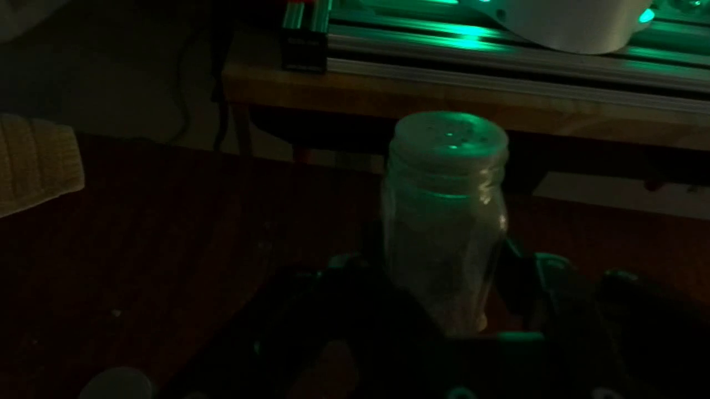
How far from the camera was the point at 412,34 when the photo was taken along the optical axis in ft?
1.117

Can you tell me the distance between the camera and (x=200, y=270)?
1.030 feet

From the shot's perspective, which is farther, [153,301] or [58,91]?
[58,91]

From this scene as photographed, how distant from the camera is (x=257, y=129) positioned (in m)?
0.417

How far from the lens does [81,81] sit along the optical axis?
4.947 ft

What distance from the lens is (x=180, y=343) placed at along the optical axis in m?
0.280

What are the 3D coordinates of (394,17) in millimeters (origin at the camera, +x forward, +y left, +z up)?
(352, -32, 159)

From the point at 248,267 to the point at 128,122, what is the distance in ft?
4.390

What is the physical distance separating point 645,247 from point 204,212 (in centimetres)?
39.6

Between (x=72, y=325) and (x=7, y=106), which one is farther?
(x=7, y=106)

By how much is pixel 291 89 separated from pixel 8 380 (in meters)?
0.283

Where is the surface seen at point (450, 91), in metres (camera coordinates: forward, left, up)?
(0.361, -0.082, 0.097)

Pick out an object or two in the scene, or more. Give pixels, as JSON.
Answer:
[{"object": "clear glass salt shaker", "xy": [444, 238]}]

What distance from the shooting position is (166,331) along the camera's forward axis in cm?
28.4

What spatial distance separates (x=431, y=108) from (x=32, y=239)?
0.341 m

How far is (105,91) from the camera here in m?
1.487

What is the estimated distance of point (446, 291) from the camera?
0.143 metres

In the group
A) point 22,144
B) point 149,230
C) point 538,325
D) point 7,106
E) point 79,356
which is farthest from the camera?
point 7,106
